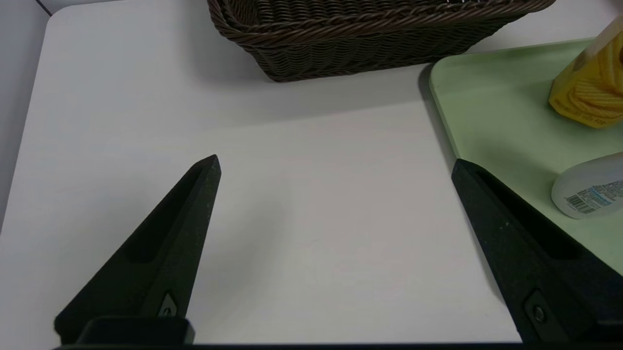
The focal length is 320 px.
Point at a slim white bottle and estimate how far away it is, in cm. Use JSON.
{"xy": [587, 190], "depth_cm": 25.3}
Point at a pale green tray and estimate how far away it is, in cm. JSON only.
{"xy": [509, 134], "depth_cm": 31.8}
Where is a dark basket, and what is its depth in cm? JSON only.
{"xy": [308, 38], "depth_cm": 24.4}
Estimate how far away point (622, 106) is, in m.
0.279
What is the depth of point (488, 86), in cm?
34.1
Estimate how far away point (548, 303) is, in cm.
7.3
